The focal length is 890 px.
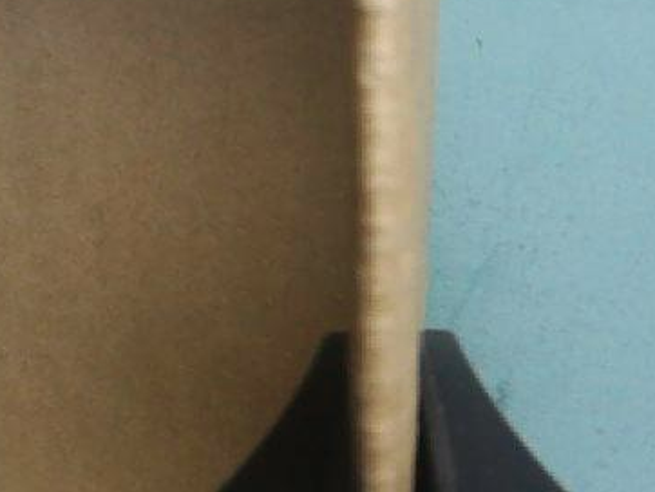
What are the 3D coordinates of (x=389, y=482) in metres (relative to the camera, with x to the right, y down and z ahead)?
(0.006, 0.022, 0.087)

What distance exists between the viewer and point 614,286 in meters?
0.36

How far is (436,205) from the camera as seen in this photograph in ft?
1.19

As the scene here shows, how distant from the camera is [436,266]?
14.19 inches

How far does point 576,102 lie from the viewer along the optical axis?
0.36 m

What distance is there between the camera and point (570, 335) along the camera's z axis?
0.35 m

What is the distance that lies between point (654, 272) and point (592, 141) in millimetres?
58

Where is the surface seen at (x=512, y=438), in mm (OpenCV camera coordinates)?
(19, 19, 91)

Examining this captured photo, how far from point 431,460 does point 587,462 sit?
28.3 cm

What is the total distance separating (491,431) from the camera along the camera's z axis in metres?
0.09

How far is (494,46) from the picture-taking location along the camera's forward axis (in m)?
0.37

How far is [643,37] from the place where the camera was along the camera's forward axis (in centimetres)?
36.6

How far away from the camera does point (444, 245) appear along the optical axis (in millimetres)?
361

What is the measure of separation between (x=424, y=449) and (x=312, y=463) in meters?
0.01

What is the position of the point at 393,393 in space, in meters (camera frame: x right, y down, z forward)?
(0.006, 0.014, 0.086)

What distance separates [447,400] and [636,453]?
27.7 centimetres

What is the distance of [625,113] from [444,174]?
3.16 inches
